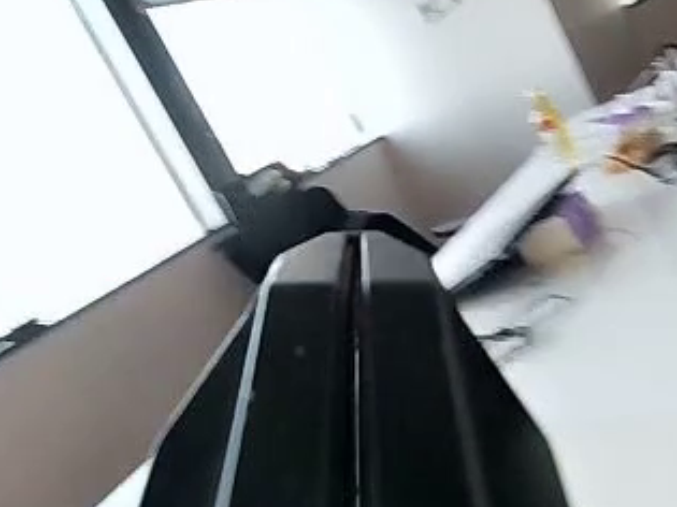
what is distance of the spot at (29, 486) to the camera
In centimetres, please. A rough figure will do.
143 centimetres.
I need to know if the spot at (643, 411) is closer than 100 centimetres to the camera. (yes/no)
Yes.
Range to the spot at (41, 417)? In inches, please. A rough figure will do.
58 inches.
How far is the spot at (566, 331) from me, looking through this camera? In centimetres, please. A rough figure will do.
74 centimetres.
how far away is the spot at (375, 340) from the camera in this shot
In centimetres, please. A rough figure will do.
7 centimetres.
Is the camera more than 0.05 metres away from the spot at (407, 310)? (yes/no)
Yes.
